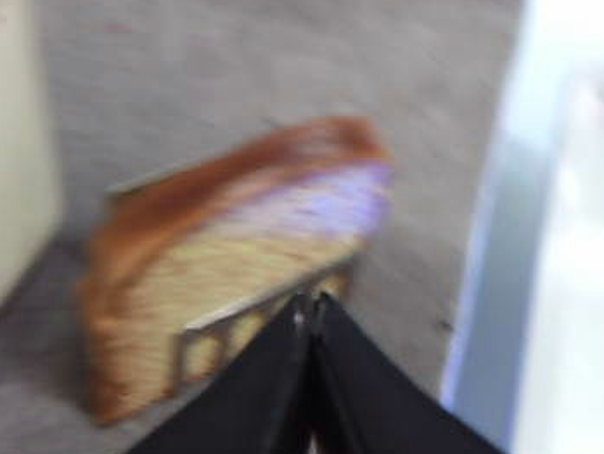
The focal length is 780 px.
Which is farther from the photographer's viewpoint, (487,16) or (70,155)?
(487,16)

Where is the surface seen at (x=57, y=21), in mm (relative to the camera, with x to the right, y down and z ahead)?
(-158, -133, 503)

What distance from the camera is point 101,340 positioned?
0.911 ft

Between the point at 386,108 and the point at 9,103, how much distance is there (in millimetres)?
237

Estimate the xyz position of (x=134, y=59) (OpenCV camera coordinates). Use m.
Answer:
(-0.104, -0.103, 0.481)

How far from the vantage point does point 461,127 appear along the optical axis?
456mm

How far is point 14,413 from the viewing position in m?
0.323

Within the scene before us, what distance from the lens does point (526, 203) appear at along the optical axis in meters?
0.423

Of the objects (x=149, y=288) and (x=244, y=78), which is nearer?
(x=149, y=288)

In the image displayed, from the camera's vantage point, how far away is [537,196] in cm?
42.7

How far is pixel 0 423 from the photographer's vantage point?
0.320m

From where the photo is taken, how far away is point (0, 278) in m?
0.324

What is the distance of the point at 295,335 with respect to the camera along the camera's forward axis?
0.372ft

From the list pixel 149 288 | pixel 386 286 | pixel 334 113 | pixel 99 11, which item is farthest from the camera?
pixel 99 11

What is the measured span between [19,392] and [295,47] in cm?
27.3

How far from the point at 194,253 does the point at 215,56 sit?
0.255 metres

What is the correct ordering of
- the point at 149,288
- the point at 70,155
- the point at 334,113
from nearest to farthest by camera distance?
1. the point at 149,288
2. the point at 70,155
3. the point at 334,113

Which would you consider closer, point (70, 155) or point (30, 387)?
point (30, 387)

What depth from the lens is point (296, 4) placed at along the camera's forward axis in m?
0.531

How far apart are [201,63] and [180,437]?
41.6cm

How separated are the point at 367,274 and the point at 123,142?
0.155 metres

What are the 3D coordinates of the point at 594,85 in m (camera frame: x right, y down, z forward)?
(0.184, -0.089, 0.488)

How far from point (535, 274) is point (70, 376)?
222 millimetres
